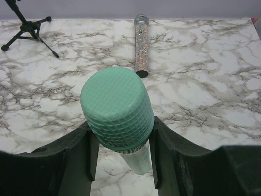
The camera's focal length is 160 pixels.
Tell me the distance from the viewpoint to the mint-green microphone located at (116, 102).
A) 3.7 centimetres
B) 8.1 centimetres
B
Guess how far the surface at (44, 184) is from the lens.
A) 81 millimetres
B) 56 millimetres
B
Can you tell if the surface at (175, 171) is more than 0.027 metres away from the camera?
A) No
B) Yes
B
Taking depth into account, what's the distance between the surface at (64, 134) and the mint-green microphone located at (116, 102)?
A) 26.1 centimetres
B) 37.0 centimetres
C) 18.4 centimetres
B
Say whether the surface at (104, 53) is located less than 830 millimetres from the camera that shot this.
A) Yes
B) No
A
